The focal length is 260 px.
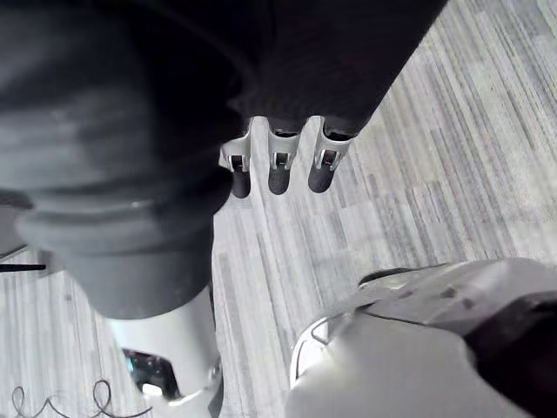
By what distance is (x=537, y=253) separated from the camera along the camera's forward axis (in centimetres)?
47.9

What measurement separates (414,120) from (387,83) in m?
0.592

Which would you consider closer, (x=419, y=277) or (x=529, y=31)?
(x=419, y=277)

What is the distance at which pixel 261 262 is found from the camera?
715 millimetres

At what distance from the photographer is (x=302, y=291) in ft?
2.172

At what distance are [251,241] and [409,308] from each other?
0.583 meters

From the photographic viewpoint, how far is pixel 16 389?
1.234 m

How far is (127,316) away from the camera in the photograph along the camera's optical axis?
6.3 cm

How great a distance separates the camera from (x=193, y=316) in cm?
7.0

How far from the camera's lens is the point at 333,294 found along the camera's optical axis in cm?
62.9

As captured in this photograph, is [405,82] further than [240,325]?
No

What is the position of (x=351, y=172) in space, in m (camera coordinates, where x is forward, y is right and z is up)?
(0.627, 0.189, 0.113)

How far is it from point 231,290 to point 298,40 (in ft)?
2.429

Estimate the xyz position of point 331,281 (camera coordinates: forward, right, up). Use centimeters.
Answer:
(63.3, 14.3, -14.7)

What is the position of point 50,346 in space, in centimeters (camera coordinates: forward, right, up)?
(112.2, -94.4, -53.6)

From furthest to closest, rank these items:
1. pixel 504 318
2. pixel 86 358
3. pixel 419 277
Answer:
pixel 86 358, pixel 419 277, pixel 504 318

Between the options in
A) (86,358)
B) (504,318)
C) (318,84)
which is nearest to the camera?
(318,84)

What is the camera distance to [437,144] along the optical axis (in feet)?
1.826

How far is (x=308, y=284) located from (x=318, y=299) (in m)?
0.041

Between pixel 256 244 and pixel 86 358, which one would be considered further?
pixel 86 358

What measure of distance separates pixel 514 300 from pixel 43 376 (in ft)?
5.302

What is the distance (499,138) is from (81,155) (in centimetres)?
68.4

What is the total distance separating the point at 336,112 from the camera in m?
0.095
